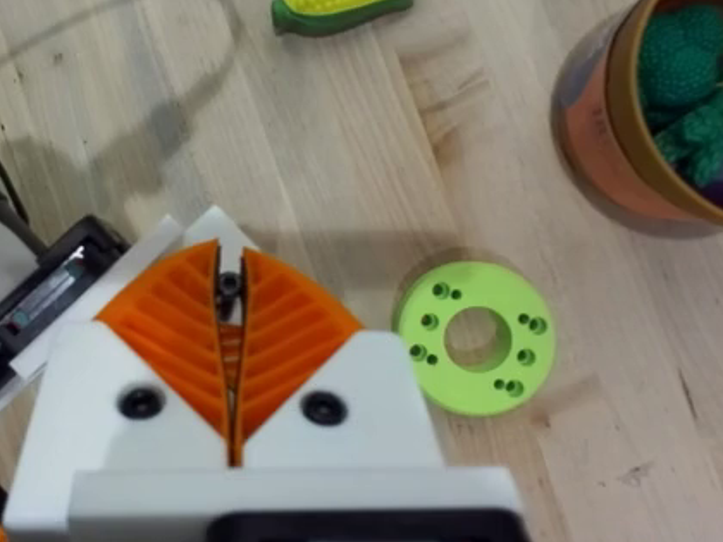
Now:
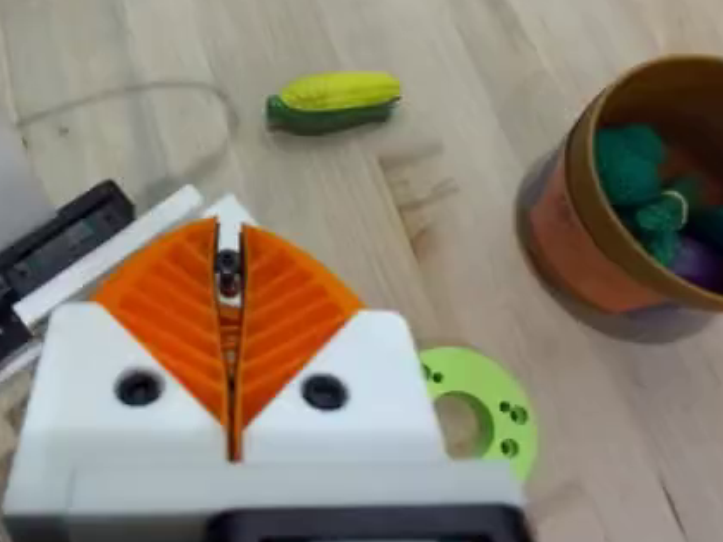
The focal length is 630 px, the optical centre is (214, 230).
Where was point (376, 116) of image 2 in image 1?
[395, 6]
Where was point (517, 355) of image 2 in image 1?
[541, 260]
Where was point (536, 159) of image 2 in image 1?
[582, 37]
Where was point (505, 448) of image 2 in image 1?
[521, 356]
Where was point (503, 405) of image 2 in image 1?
[522, 317]
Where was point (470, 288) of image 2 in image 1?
[496, 193]
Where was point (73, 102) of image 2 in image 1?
[62, 22]
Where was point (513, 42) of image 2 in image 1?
out of view
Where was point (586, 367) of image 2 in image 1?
[613, 267]
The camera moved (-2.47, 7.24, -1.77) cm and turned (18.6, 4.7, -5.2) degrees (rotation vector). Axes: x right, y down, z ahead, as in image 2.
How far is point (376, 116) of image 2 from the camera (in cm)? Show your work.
In image 1: (395, 6)
Lens distortion: small
Corrected for the turn = (395, 6) rotated by (-18.6, -4.7, 5.2) degrees = (341, 235)
Shift in y = 235 - 116 = 119 px
Pixels from centre = 235 - 230 = 5 px
Depth = (focal length * move down - pixels from centre * move ahead) / shift = (630 * 7.24 - 5 * (-1.77)) / 119 = (4561.2 - (-8.85)) / 119 = 4570.05 / 119 = 38.4 cm
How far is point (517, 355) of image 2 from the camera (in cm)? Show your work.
In image 1: (541, 260)
Lens distortion: small
Corrected for the turn = (541, 260) rotated by (-18.6, -4.7, 5.2) degrees = (486, 500)
Shift in y = 500 - 355 = 145 px
Pixels from centre = 500 - 230 = 270 px
Depth = (focal length * move down - pixels from centre * move ahead) / shift = (630 * 7.24 - 270 * (-1.77)) / 145 = (4561.2 - (-477.9)) / 145 = 5039.1 / 145 = 34.8 cm
